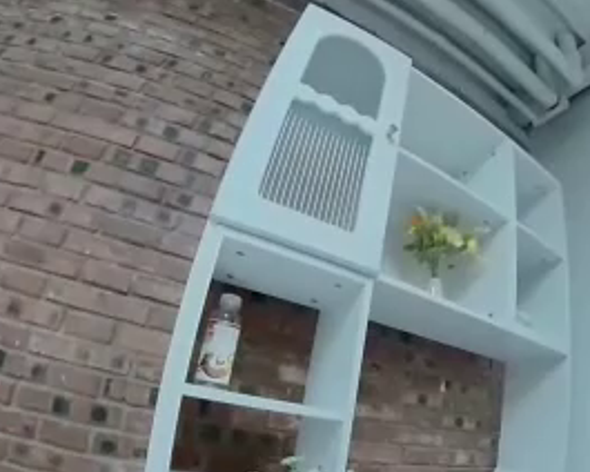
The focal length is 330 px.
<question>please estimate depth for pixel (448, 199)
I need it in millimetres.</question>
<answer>approximately 831 millimeters</answer>
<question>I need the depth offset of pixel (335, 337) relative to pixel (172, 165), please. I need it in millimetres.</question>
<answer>approximately -280 millimeters</answer>
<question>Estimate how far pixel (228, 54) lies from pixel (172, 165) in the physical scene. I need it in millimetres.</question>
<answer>approximately 464 millimeters</answer>
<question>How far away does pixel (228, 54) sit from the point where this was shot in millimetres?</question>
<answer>approximately 1126 millimeters</answer>
